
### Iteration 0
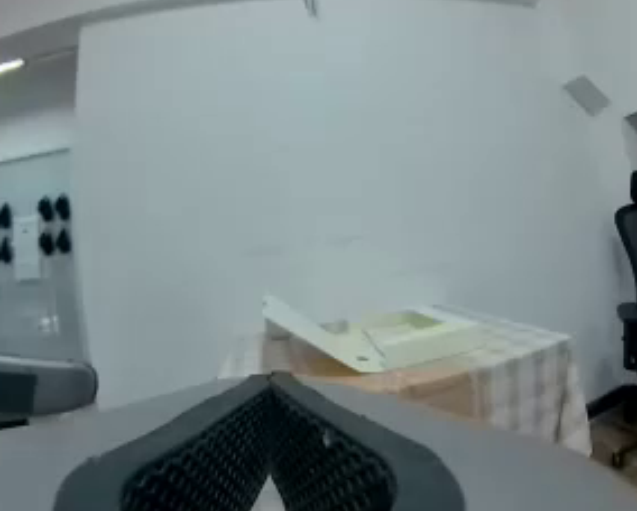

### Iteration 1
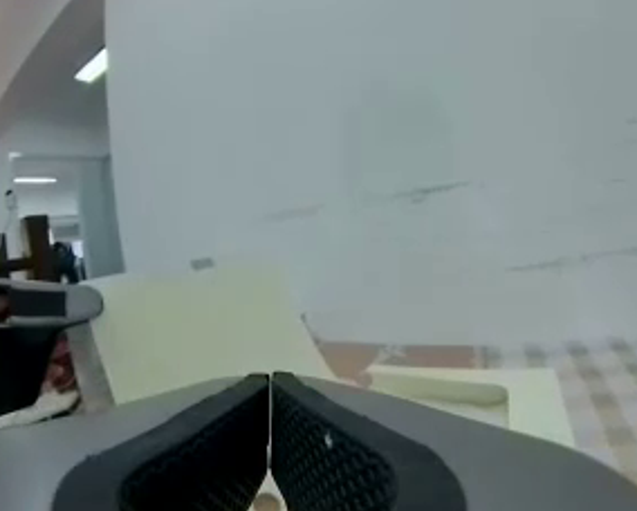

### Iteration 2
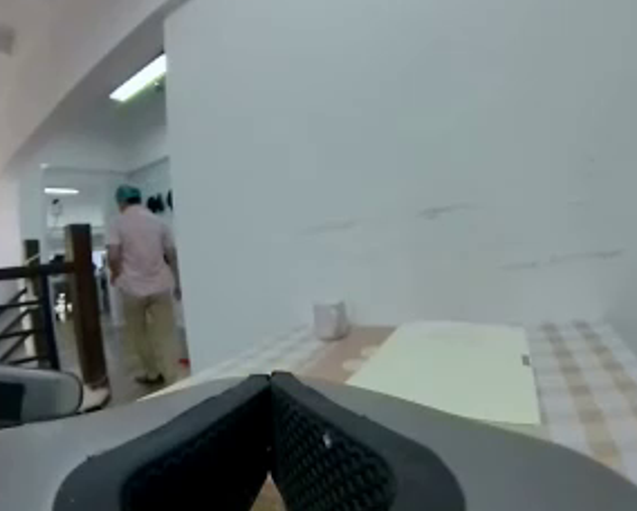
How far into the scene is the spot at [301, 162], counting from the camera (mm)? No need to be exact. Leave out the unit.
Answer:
1002
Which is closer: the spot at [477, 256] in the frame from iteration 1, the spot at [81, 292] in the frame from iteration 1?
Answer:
spot at [81, 292] in the frame from iteration 1
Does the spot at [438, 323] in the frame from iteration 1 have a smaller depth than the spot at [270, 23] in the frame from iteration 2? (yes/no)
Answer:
yes
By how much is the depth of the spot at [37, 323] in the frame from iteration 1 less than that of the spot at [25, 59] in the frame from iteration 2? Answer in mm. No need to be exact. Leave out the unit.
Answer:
2175
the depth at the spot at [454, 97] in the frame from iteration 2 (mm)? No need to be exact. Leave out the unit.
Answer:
773
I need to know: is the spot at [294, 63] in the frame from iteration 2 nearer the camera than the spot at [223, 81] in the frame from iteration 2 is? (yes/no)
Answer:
yes
